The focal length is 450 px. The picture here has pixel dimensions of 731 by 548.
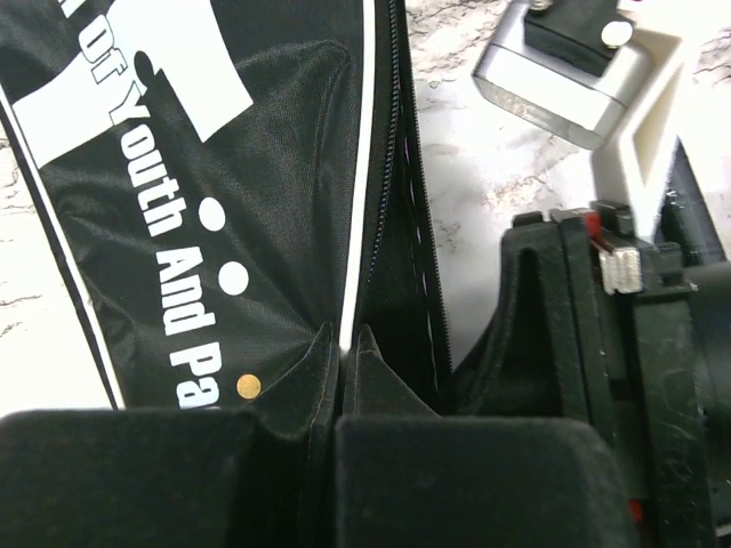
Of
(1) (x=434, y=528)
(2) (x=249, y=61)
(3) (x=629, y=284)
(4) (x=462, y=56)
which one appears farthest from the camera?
(4) (x=462, y=56)

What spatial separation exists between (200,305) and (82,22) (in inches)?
5.01

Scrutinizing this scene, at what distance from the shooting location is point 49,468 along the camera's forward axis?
31 mm

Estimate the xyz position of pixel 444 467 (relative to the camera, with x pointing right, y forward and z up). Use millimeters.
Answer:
(5, 31, -13)

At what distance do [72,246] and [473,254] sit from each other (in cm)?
17.5

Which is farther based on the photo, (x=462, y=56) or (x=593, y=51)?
(x=462, y=56)

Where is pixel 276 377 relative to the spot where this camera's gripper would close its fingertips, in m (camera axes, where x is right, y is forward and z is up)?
(-0.029, 0.022, -0.019)

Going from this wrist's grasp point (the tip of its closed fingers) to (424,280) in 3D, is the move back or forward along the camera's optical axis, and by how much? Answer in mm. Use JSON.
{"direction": "forward", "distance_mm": 44}

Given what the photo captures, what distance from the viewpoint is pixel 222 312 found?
0.177 metres

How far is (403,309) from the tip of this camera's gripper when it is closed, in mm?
48

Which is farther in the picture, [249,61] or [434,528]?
[249,61]

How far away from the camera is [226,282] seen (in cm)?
17.8

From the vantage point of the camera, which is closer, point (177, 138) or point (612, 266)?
point (612, 266)

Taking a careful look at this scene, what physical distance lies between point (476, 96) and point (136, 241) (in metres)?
0.167

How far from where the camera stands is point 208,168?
0.179 meters

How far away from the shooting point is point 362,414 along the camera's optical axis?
79mm

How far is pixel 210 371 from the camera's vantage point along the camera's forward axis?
177mm

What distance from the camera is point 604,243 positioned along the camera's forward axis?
0.332 ft

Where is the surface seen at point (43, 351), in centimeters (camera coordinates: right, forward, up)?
(-13.6, 18.6, -3.0)

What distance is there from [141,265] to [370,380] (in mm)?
132

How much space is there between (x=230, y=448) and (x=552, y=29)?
4.56 inches

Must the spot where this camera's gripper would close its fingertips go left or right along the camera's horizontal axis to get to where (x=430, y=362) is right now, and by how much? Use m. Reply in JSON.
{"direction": "right", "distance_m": 0.033}

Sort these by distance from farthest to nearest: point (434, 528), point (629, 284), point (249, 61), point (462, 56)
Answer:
1. point (462, 56)
2. point (249, 61)
3. point (629, 284)
4. point (434, 528)

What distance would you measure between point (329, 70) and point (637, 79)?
0.100 m

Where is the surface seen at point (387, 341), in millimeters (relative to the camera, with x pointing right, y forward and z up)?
(8, 189, -26)

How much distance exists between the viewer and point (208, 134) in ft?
0.587

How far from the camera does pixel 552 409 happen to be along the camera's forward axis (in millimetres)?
101
